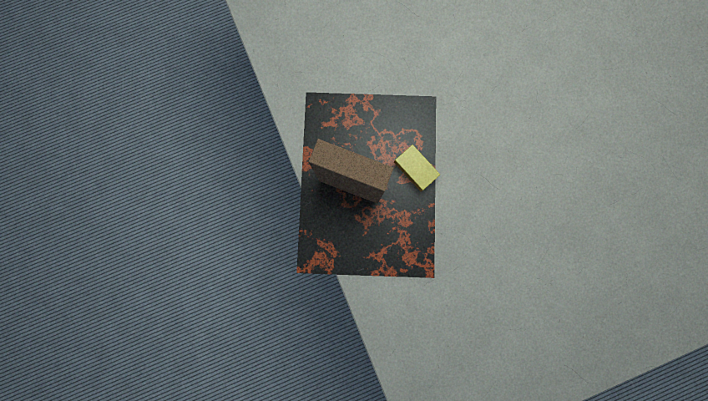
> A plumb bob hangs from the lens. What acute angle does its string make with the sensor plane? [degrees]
83
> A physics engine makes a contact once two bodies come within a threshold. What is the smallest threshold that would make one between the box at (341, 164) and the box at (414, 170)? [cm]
3.6
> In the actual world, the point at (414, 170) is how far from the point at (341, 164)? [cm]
16.5
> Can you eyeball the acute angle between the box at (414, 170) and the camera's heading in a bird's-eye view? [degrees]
41
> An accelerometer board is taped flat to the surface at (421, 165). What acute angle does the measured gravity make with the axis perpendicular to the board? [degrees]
0
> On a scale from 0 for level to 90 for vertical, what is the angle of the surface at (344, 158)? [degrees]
0
